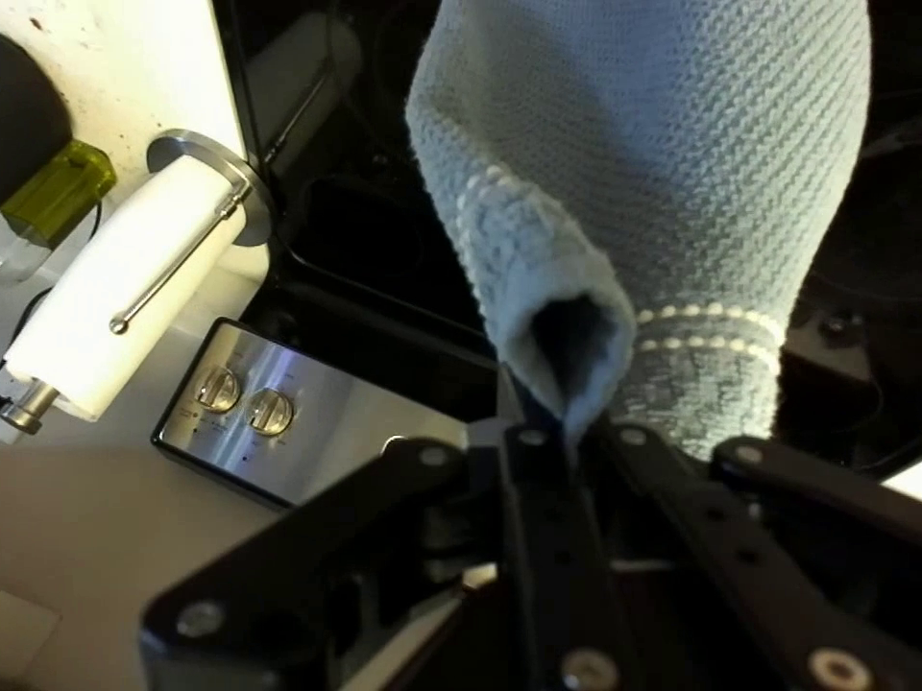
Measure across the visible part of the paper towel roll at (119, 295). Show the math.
True size ≈ 27.8 cm
Opposite edges: (51, 385), (214, 171)
Apparent size = √((214 - 51)² + (385 - 171)²) = 269 px
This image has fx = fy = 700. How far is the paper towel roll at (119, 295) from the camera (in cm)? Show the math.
Distance = focal length × true size / apparent size = 700 × 27.8 / 269 = 72.3 cm
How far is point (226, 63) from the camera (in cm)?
65.3
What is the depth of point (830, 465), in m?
0.117
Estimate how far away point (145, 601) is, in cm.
77.1
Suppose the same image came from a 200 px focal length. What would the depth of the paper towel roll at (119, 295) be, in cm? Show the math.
Distance = focal length × true size / apparent size = 200 × 27.8 / 269 = 20.7 cm
